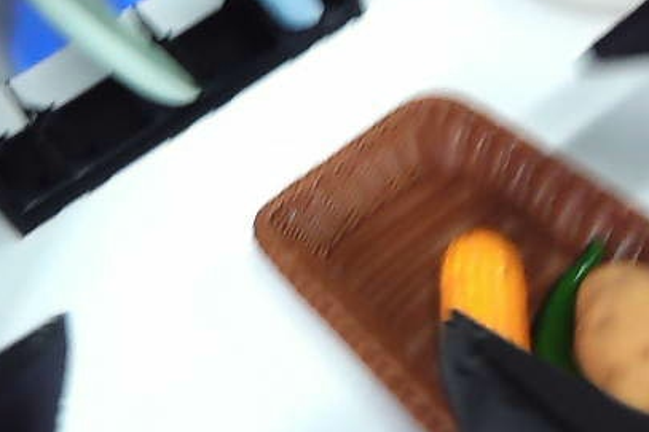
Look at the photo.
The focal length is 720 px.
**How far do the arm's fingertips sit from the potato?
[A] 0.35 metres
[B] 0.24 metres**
[A]

